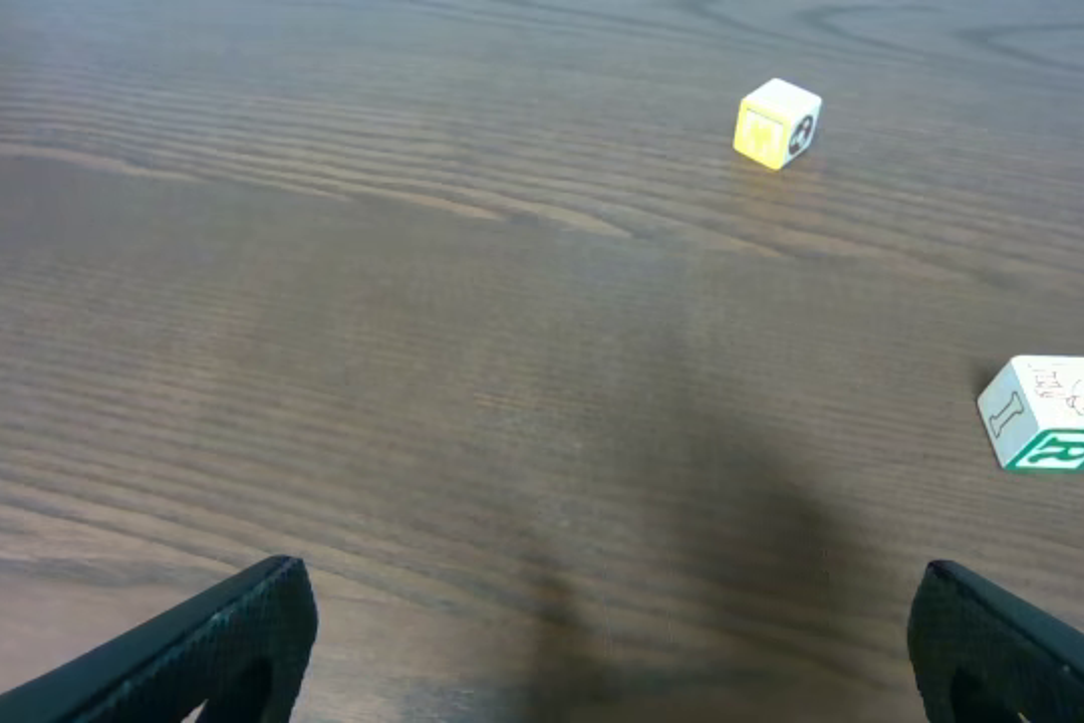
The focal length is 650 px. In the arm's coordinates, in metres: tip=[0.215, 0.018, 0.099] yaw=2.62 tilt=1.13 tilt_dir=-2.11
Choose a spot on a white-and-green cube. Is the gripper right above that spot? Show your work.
White-and-green cube: pixel (1048, 414)
Where the gripper would land: below the image
Offset right in the image ≈ 0.151 m
Offset up in the image ≈ 0.088 m
Image right, in the arm's axes = (cos(yaw), sin(yaw)) = (cos(2.62), sin(2.62)) = (-0.867, 0.498)
Image up, in the arm's axes = (-sin(yaw), cos(yaw)) = (-0.498, -0.867)
Move = offset right · image right + offset up · image up = 0.151 · (-0.867, 0.498) + 0.088 · (-0.498, -0.867) = (-0.175, -0.001) m
Goal = tip + move = (0.215, 0.018) + (-0.175, -0.001) = (0.040, 0.017) m
Distance to move = √((-0.175)² + (-0.001)²) = 0.175 m
Lined up (within 0.02 m)? 0.175 ≥ 0.02, so no
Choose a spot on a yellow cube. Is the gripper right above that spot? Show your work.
Yellow cube: pixel (777, 125)
Where the gripper would land: below the image
Offset right in the image ≈ 0.089 m
Offset up in the image ≈ 0.263 m
Image right, in the arm's axes = (cos(yaw), sin(yaw)) = (cos(2.62), sin(2.62)) = (-0.867, 0.498)
Image up, in the arm's axes = (-sin(yaw), cos(yaw)) = (-0.498, -0.867)
Move = offset right · image right + offset up · image up = 0.089 · (-0.867, 0.498) + 0.263 · (-0.498, -0.867) = (-0.208, -0.184) m
Goal = tip + move = (0.215, 0.018) + (-0.208, -0.184) = (0.007, -0.166) m
Distance to move = √((-0.208)² + (-0.184)²) = 0.278 m
Lined up (within 0.02 m)? 0.278 ≥ 0.02, so no
